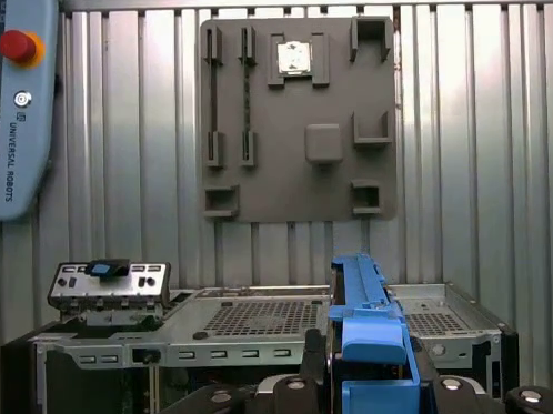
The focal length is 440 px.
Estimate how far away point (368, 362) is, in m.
0.119
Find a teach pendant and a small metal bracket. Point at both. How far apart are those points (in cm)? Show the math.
Teach pendant: at (11, 78), depth: about 43.8 cm
Small metal bracket: at (107, 283), depth: about 34.3 cm
Gap across the image: about 23.7 cm
Depth gap = 43.8 - 34.3 = 9.5 cm
Total distance = sqrt(gap across the image^2 + depth gap^2) = sqrt(23.7^2 + 9.5^2) = 25.5 cm
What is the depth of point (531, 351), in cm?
47.9
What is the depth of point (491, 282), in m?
0.479
